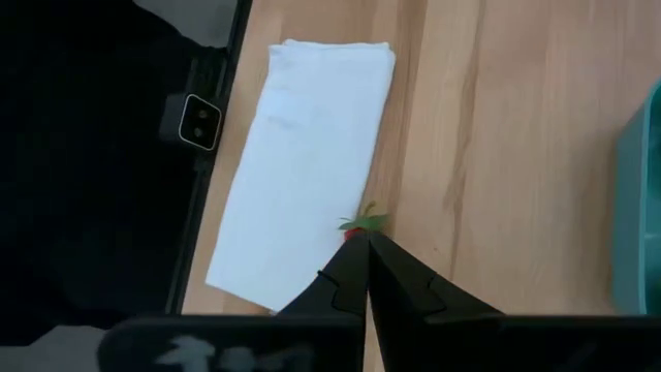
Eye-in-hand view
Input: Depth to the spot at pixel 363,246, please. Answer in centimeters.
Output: I'd estimate 9.0 cm.
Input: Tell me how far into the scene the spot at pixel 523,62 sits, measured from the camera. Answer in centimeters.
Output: 25.5 cm.
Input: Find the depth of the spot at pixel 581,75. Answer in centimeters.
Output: Somewhere near 24.0 cm.
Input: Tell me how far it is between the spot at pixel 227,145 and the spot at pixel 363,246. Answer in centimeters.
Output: Roughly 27.2 cm.
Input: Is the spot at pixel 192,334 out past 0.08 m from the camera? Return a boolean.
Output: False
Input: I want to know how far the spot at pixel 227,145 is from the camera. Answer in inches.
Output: Maybe 13.0 in.
